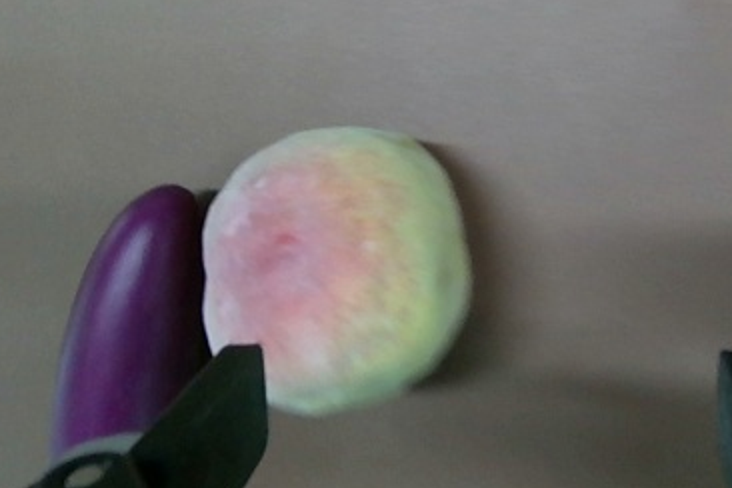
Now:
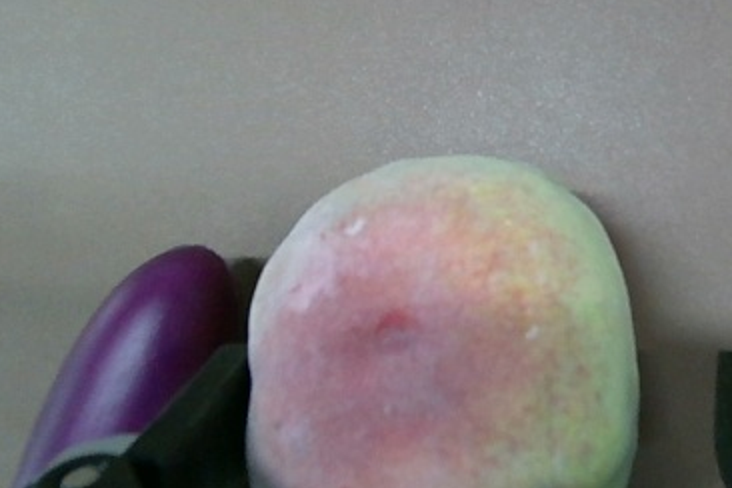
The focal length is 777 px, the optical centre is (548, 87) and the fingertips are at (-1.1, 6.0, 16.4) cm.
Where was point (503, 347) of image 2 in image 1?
[350, 254]
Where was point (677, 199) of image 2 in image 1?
[505, 146]
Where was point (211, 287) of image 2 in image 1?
[180, 213]
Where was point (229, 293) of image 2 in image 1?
[194, 214]
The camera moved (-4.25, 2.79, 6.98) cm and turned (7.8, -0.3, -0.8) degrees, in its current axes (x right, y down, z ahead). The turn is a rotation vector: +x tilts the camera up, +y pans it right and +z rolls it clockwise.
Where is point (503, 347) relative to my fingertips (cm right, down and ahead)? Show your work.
In image 1: (350, 254)
Lens distortion: small
Corrected for the turn = (350, 254) rotated by (-7.8, 0.3, 0.8) degrees = (343, 365)
Shift in x = 343 - 503 = -160 px
Pixels from centre = 343 - 548 = -205 px
Depth = (focal length · move right - pixels from centre · move ahead) / shift = (777 · (-4.25) - (-205) · 6.98) / (-160) = (-3302.25 - (-1430.9)) / (-160) = -1871.35 / (-160) = 11.7 cm
Right of the camera = (x - centre x) · depth / focal length = (503 - 548) · 11.7 / 777 = -0.7 cm
Down from the camera = (y - centre y) · depth / focal length = (347 - 87) · 11.7 / 777 = 3.9 cm
From the fingertips = (right, down, depth) - fingertips = (-0.7, 3.9, 11.7) - (-1.1, 6.0, 16.4) = (0.4, -2.1, -4.7) cm
Would closing now pinch that exact spot? no
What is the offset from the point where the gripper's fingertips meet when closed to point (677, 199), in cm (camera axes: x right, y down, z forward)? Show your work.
In image 1: (505, 146)
Lens distortion: small
Corrected for the turn = (505, 146) rotated by (-7.8, 0.3, 0.8) degrees = (507, 254)
Shift in x = 507 - 677 = -170 px
Pixels from centre = 507 - 548 = -41 px
Depth = (focal length · move right - pixels from centre · move ahead) / shift = (777 · (-4.25) - (-41) · 6.98) / (-170) = (-3302.25 - (-286.18)) / (-170) = -3016.07 / (-170) = 17.7 cm
Right of the camera = (x - centre x) · depth / focal length = (677 - 548) · 17.7 / 777 = 2.9 cm
Down from the camera = (y - centre y) · depth / focal length = (199 - 87) · 17.7 / 777 = 2.6 cm
From the fingertips = (right, down, depth) - fingertips = (2.9, 2.6, 17.7) - (-1.1, 6.0, 16.4) = (4.0, -3.4, 1.3) cm
Would closing now pinch that exact spot? no
